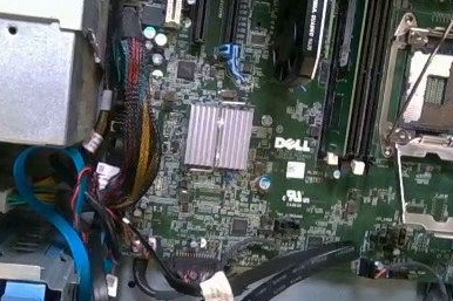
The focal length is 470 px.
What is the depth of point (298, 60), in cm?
25.3
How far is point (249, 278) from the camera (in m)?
0.219
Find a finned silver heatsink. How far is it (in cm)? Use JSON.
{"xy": [220, 131], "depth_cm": 31.6}
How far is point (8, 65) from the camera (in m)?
0.170
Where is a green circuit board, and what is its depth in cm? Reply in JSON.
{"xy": [196, 211], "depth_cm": 33.0}
